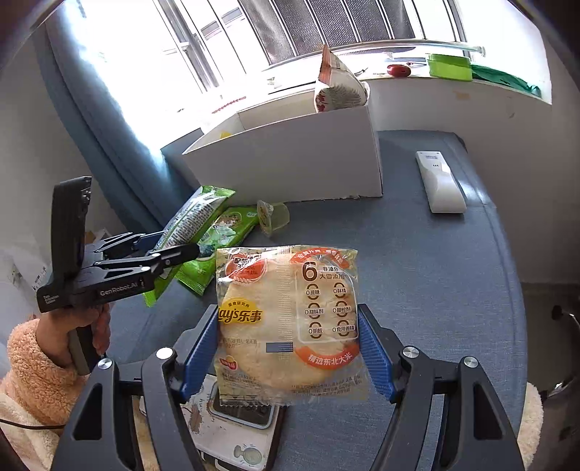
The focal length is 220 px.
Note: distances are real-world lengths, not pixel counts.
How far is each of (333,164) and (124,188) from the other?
28.95 inches

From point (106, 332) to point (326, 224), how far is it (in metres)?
0.279

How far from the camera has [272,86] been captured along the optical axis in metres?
0.616

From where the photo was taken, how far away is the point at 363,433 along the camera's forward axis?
0.359ft

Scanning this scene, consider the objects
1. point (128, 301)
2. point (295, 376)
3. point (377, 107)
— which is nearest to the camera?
point (295, 376)

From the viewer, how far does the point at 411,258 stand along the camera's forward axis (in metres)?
0.189

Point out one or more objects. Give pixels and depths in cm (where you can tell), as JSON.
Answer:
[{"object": "white remote", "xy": [440, 185], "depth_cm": 19.9}, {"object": "red-and-white snack bag", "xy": [337, 87], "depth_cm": 15.3}, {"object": "fuzzy sleeve", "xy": [36, 362]}, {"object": "packet", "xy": [196, 214], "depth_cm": 21.1}, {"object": "jelly cup", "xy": [272, 216], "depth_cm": 27.3}]

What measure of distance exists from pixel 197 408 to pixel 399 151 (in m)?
0.442

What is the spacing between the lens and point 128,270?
0.472ft

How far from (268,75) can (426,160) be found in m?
0.812

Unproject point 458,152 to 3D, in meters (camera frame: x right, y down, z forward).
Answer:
(0.292, -0.165, 0.268)

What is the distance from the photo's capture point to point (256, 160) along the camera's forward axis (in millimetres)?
276

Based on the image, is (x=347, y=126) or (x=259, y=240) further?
(x=259, y=240)

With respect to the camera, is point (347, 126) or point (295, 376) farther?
point (347, 126)

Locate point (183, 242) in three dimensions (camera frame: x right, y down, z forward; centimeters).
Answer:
(-10.2, -0.8, 20.5)

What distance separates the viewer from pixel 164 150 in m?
0.647

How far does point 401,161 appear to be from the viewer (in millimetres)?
296

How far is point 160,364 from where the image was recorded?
63 millimetres
